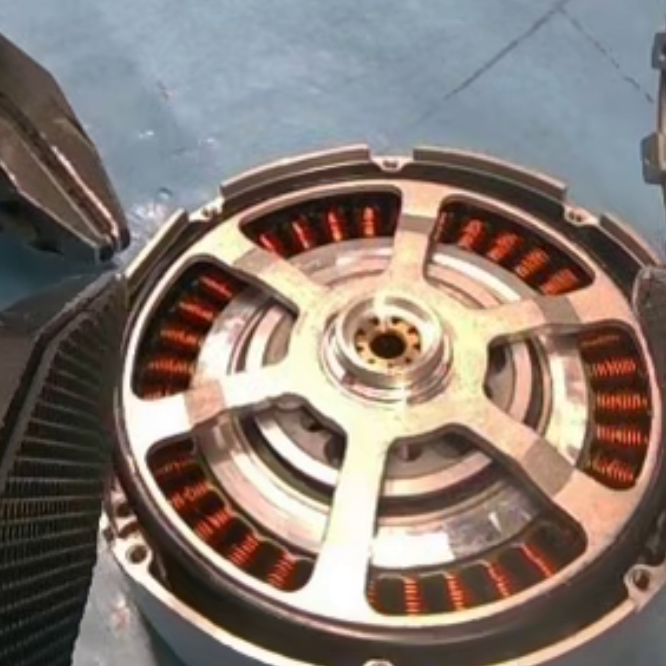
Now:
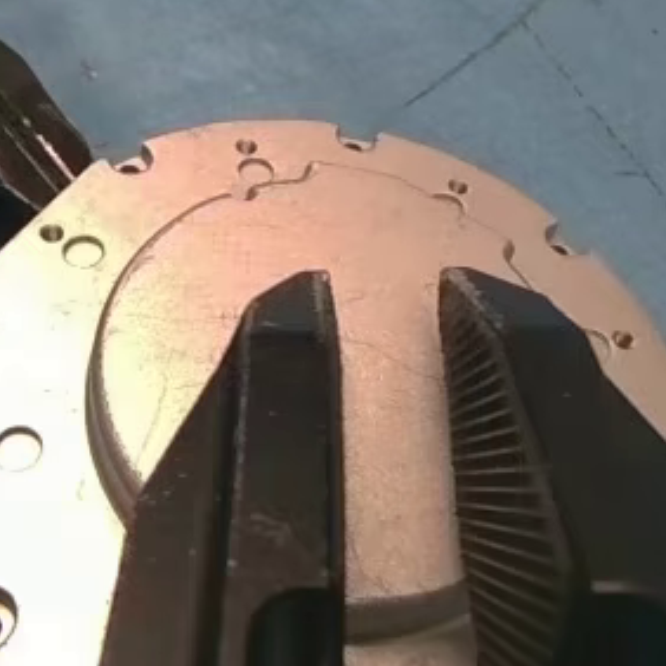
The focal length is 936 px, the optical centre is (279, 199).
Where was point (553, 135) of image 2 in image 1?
[593, 105]
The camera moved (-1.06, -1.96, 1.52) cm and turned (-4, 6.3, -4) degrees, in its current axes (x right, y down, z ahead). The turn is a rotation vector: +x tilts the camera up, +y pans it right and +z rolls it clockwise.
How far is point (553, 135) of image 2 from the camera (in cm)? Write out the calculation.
Match in image 1: (593, 105)
Lens distortion: small
Corrected for the turn = (593, 105) rotated by (4, -6.3, 4) degrees = (492, 61)
Parallax in y = 61 − 135 = -74 px
Pixels from centre = 61 − 199 = -138 px
Depth = (focal length × move down − pixels from centre × move ahead) ÷ parallax = (936 × (-1.96) − (-138) × 1.52) ÷ (-74) = (-1834.56 − (-209.76)) ÷ (-74) = -1624.8 ÷ (-74) = 22.0 cm
